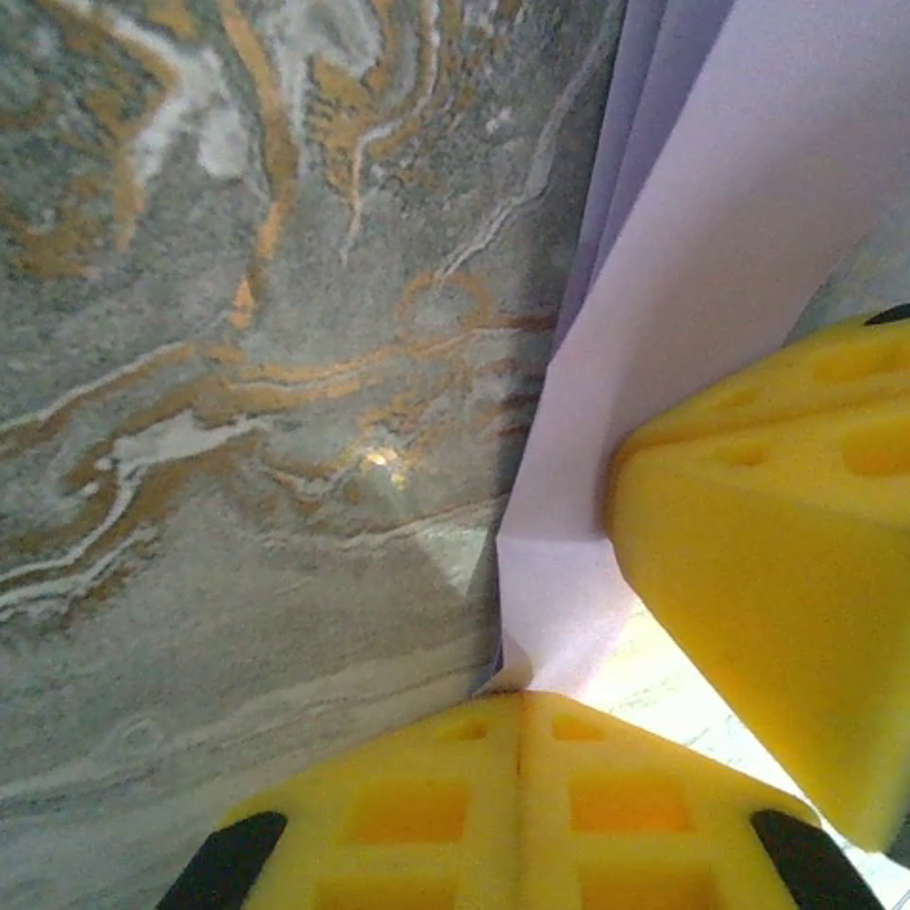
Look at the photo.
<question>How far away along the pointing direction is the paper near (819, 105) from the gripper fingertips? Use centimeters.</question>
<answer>1.9cm.</answer>
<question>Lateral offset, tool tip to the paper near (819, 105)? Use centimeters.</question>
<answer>3.3cm right.</answer>
